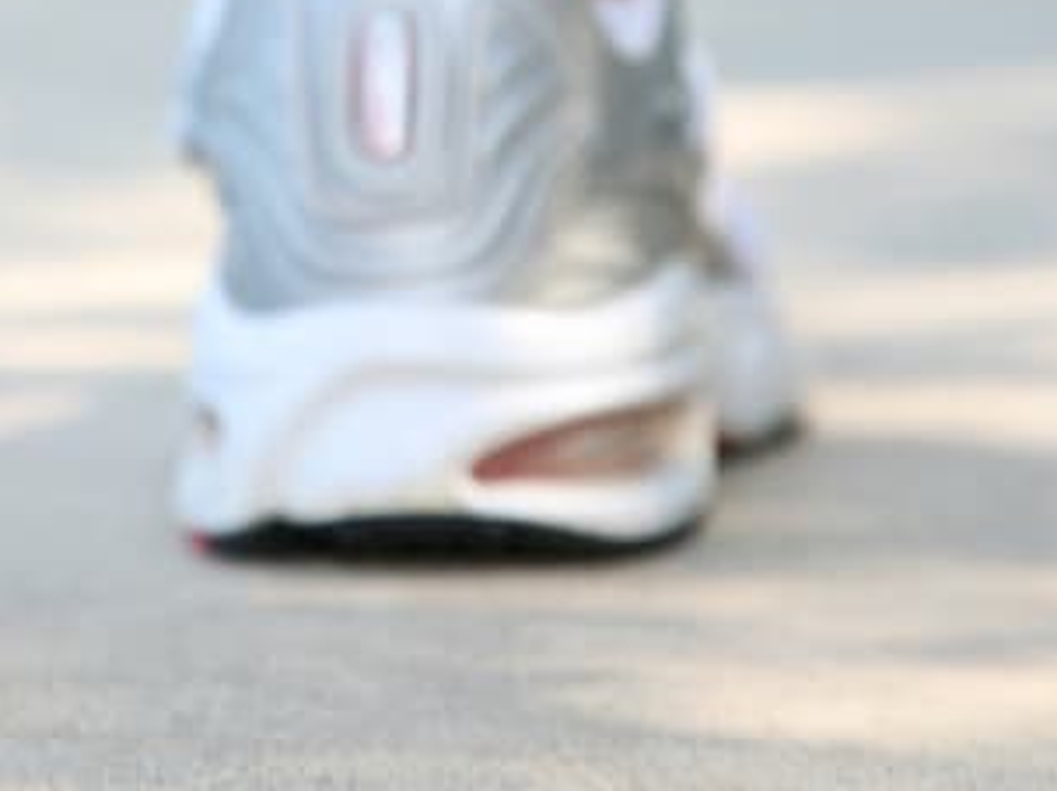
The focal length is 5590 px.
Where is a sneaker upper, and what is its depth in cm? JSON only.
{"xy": [435, 103], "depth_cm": 84.0}
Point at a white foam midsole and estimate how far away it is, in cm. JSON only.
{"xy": [442, 407], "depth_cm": 82.9}
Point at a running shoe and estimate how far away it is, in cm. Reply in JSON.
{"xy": [460, 197], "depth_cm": 83.7}
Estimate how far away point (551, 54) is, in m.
0.849
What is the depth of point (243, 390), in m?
0.840
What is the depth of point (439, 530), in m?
0.835
